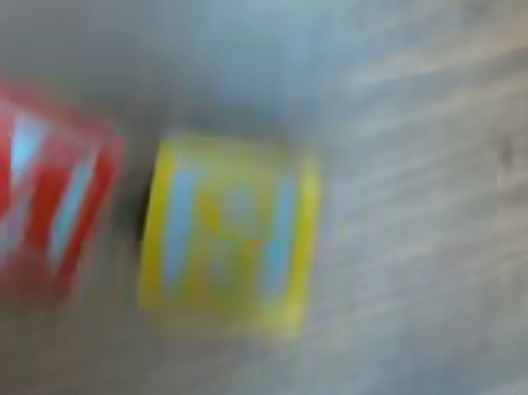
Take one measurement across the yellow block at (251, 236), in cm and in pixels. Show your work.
Actual size ≈ 3.0 cm
Opposite edges: (146, 220), (313, 246)
Apparent size = sqrt((313 - 146)^2 + (246 - 220)^2) = 169 px
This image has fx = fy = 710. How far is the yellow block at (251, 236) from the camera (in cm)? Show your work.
Distance = focal length * actual size / apparent size = 710 * 3.0 / 169 = 12.6 cm
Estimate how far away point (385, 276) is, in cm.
16.6
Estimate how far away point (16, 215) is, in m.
0.12
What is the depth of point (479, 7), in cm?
16.5
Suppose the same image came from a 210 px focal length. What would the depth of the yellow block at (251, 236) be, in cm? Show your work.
Distance = focal length * actual size / apparent size = 210 * 3.0 / 169 = 3.7 cm
